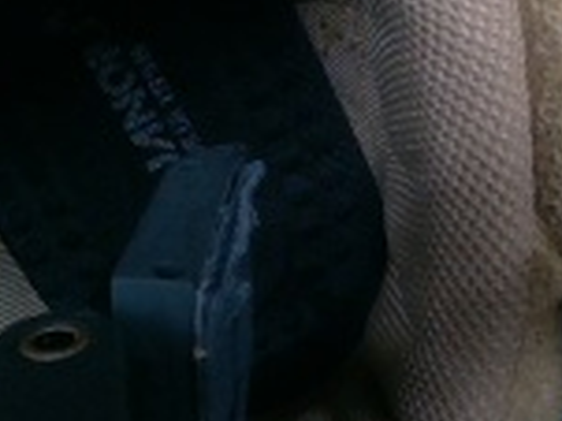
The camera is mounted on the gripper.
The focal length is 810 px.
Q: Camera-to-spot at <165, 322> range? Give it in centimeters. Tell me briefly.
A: 7.4cm or so.
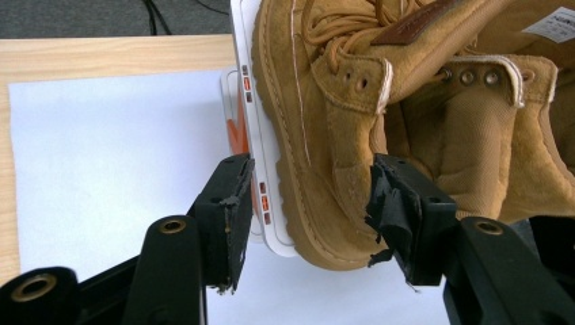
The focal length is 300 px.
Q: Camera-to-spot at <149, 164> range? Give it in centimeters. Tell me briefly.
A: 39.4cm or so.
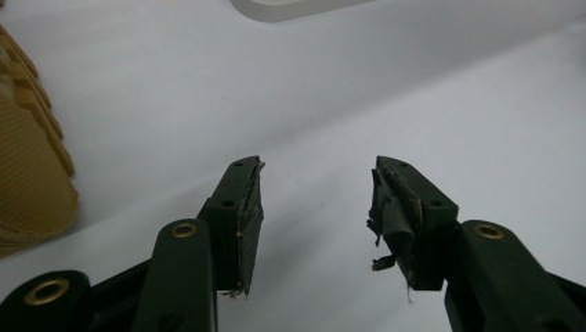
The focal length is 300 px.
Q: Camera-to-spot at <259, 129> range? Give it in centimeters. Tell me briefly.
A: 14.9cm or so.
